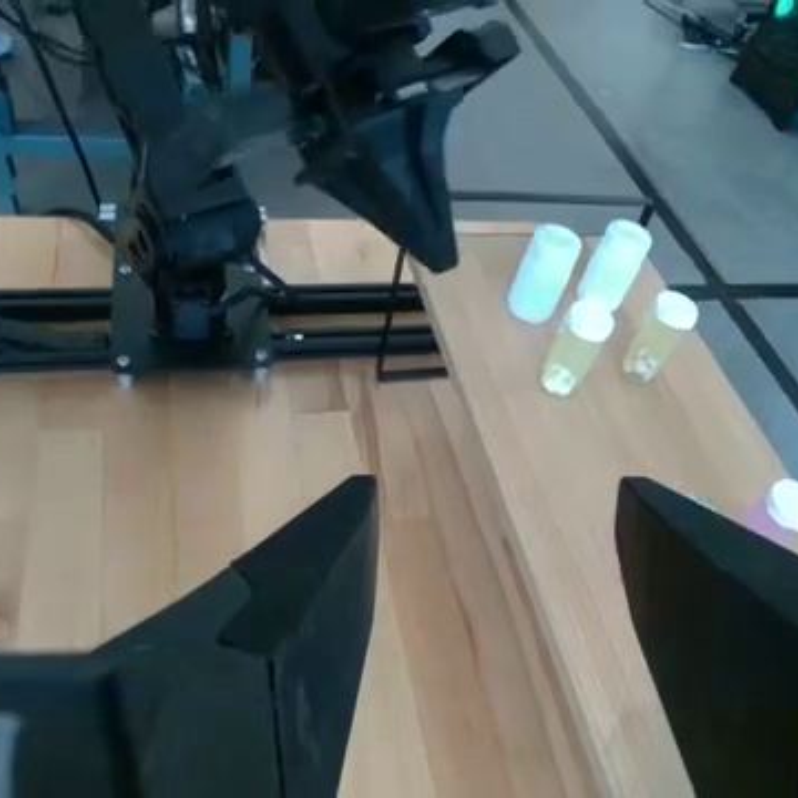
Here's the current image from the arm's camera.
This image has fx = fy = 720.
[request] Suppose the lens faces north horizontally: is the vial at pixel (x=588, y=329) more to the east or west of the image centre?
Options: east | west
[reply] east
[request] To widen the gap between the white cap at pixel (x=794, y=506) and the vial by nudging only the vial, which side of the vial do you touch, right or left, in the camera's view?
Options: right | left
[reply] right
[request] If you guide a person facing the camera toward the white cap at pixel (x=794, y=506) by clock directions, with 12 straight ahead, is it closer to 9 o'clock or 3 o'clock?
Options: 3 o'clock | 9 o'clock
[reply] 9 o'clock
